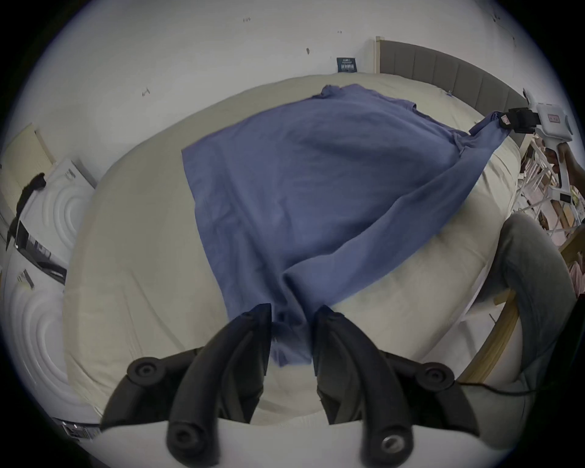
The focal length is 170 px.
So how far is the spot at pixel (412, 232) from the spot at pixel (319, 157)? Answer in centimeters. ~17.4 cm
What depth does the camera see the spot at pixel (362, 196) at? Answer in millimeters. ~204 mm
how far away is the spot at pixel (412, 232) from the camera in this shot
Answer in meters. ~0.167 m
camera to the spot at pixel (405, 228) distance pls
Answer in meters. ~0.168 m
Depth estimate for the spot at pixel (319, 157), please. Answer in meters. ~0.252 m
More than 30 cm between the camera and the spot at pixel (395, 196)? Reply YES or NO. NO
